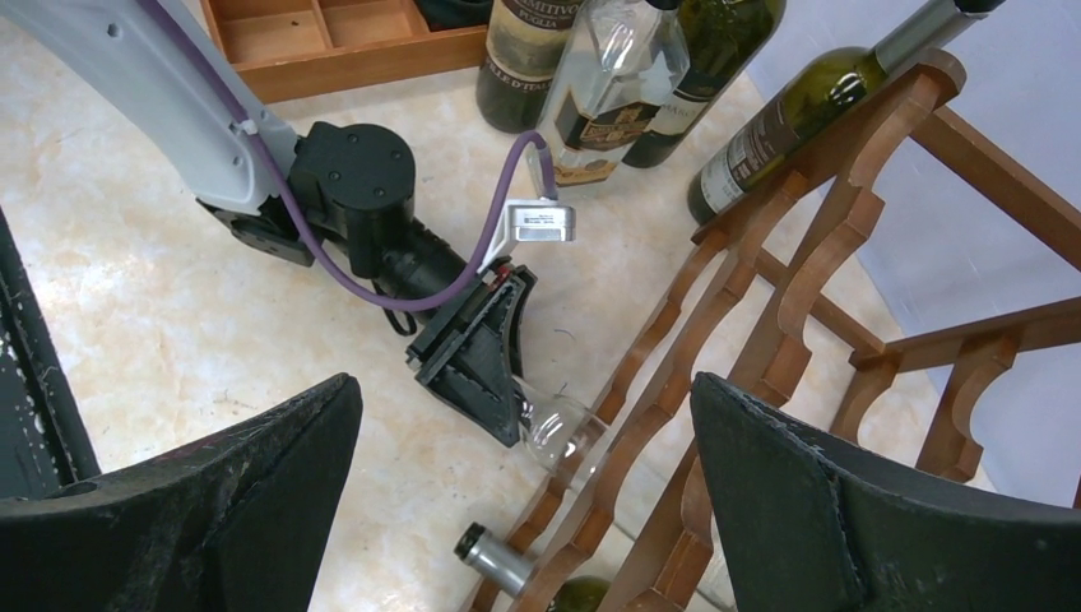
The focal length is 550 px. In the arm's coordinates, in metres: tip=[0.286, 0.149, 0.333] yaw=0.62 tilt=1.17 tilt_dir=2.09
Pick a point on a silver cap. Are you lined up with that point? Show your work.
Silver cap: at (491, 551)
Spot straight below the gripper: (432, 444)
Gap right in the picture ≈ 0.042 m
Gap up in the picture ≈ -0.077 m
Picture right, in the arm's axes = (cos(yaw), sin(yaw)) = (cos(0.62), sin(0.62)) = (0.814, 0.581)
Picture up, in the arm's axes = (-sin(yaw), cos(yaw)) = (-0.581, 0.814)
Move = gap right × picture right + gap up × picture up = 0.042 × (0.814, 0.581) + (-0.077) × (-0.581, 0.814) = (0.079, -0.038) m
Goal = tip + move = (0.286, 0.149) + (0.079, -0.038) = (0.365, 0.111) m
Distance to move = √(0.079² + (-0.038)²) = 0.088 m
Lined up (within 0.02 m)? 0.088 ≥ 0.02, so no
